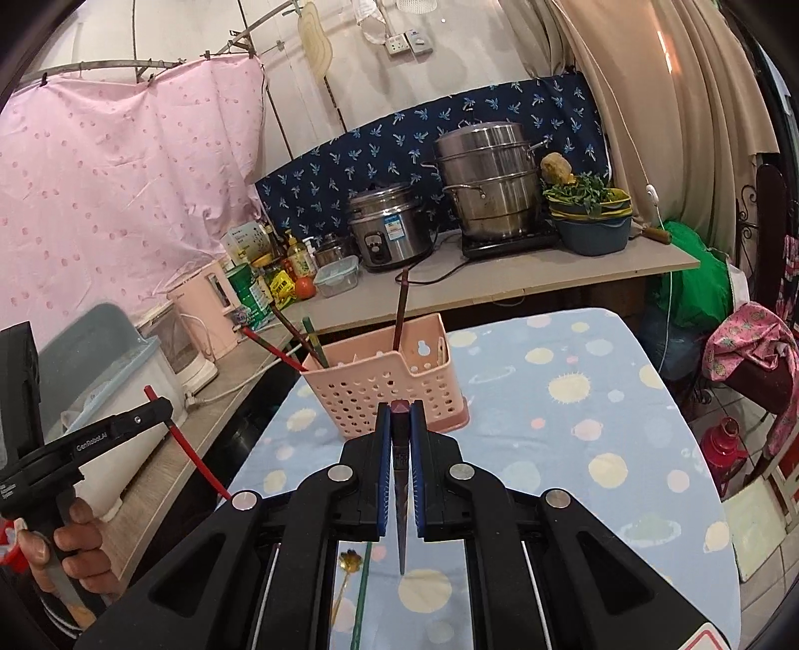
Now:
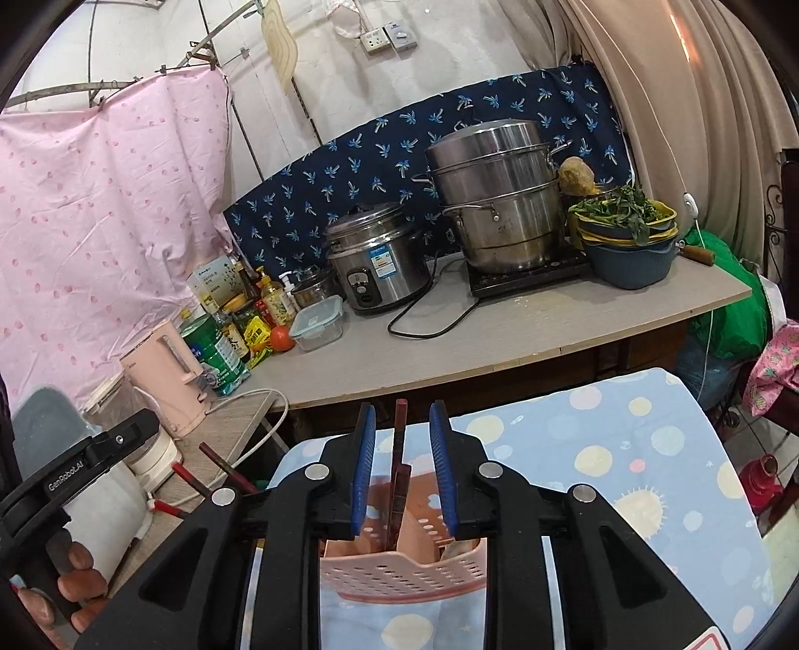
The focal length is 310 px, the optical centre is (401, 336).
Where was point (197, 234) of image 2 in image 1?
[232, 200]
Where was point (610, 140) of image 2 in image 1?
[591, 139]
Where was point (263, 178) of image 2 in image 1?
[293, 156]
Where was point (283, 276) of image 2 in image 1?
[306, 240]
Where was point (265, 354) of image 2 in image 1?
[289, 301]
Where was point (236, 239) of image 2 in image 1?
[265, 208]
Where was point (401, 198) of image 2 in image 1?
[411, 180]
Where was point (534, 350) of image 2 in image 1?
[504, 290]
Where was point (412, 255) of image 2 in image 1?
[418, 225]
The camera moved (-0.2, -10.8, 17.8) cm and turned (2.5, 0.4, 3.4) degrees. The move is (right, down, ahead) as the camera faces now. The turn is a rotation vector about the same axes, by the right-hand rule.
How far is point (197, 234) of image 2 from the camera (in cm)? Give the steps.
Match in image 1: (232, 200)
Lens distortion: too large to triangulate
Depth ~ 89.4 cm
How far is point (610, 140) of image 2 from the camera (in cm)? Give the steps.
Match in image 1: (591, 139)
Lens distortion: too large to triangulate
Depth ~ 61.3 cm
